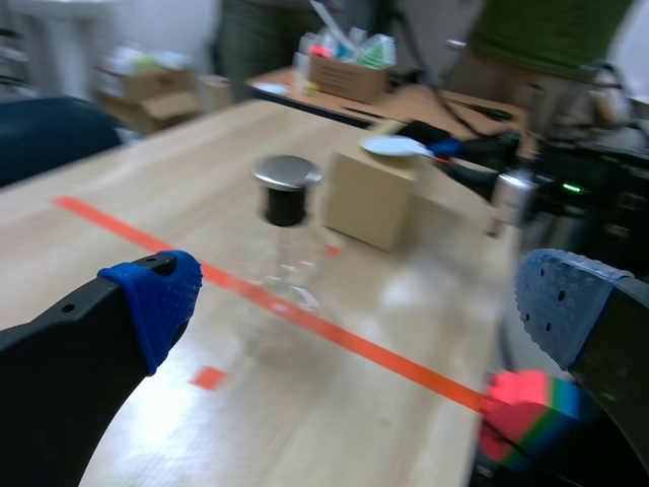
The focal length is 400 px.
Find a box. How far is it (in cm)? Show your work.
Pixel: (350, 81)
Endpoints: (311, 74), (388, 87)
Size in pixels = √((388 − 311)² + (87 − 74)²) = 78 px
Actual size ≈ 20.0 cm
Depth = focal length × actual size / size in pixels = 400 × 20.0 / 78 = 102.6 cm
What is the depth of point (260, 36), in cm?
122.2
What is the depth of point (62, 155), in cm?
56.5
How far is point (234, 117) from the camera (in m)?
0.791
